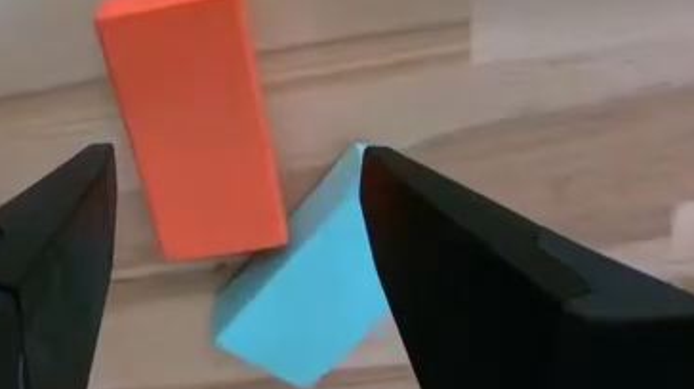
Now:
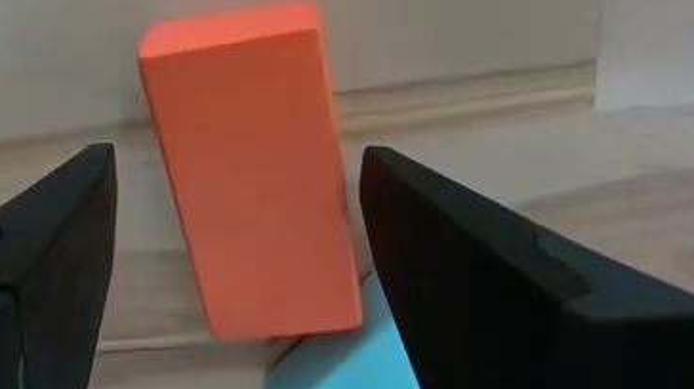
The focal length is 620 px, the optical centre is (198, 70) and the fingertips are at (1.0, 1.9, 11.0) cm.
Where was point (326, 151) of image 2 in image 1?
[248, 95]
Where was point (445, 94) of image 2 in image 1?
[349, 51]
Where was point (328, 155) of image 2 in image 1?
[250, 98]
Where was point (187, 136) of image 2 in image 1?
[140, 90]
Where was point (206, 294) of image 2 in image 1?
[160, 227]
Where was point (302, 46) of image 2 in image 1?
[225, 10]
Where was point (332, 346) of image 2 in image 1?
[267, 262]
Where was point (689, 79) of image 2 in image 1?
[544, 35]
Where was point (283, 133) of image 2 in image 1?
[213, 80]
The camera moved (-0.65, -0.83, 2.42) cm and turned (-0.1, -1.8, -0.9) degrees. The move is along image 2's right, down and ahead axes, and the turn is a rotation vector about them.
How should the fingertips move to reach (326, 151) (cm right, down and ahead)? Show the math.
Match in image 1: (248, 95)
Lens distortion: small
Without the rotation = (248, 95) rotated by (0.1, 1.8, 0.9) degrees = (267, 95)
Shift in x = 267 − 326 = -59 px
Pixels from centre = 267 − 198 = 69 px
Depth = (focal length × move right − pixels from centre × move ahead) ÷ shift = (620 × (-0.65) − 69 × 2.42) ÷ (-59) = (-403 − 166.98) ÷ (-59) = -569.98 ÷ (-59) = 9.7 cm
Right of the camera = (x − centre x) × depth ÷ focal length = (326 − 198) × 9.7 ÷ 620 = 2.0 cm
Down from the camera = (y − centre y) × depth ÷ focal length = (151 − 70) × 9.7 ÷ 620 = 1.3 cm
Offset = (right, down, depth) − fingertips = (2.0, 1.3, 9.7) − (1.0, 1.9, 11.0) = (1.0, -0.6, -1.3) cm
Between the fingers? maybe
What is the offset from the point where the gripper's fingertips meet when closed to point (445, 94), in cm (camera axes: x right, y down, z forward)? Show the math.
Match in image 1: (349, 51)
Lens distortion: small
Without the rotation = (349, 51) rotated by (0.1, 1.8, 0.9) degrees = (370, 52)
Shift in x = 370 − 445 = -75 px
Pixels from centre = 370 − 198 = 172 px
Depth = (focal length × move right − pixels from centre × move ahead) ÷ shift = (620 × (-0.65) − 172 × 2.42) ÷ (-75) = (-403 − 416.24) ÷ (-75) = -819.24 ÷ (-75) = 10.9 cm
Right of the camera = (x − centre x) × depth ÷ focal length = (445 − 198) × 10.9 ÷ 620 = 4.3 cm
Down from the camera = (y − centre y) × depth ÷ focal length = (94 − 70) × 10.9 ÷ 620 = 0.4 cm
Offset = (right, down, depth) − fingertips = (4.3, 0.4, 10.9) − (1.0, 1.9, 11.0) = (3.3, -1.5, -0.1) cm
Between the fingers? maybe
